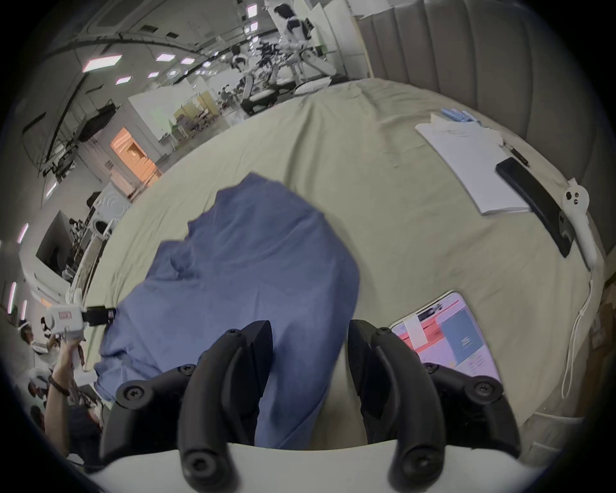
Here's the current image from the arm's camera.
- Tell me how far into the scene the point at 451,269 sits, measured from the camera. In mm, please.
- About 121 millimetres
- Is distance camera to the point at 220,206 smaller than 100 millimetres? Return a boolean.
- False
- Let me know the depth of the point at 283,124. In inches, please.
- About 17.1 inches
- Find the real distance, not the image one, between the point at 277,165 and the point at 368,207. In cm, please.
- About 18.8 centimetres
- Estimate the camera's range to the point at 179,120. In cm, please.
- About 450.2 centimetres
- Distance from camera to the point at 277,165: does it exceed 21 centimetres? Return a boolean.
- True
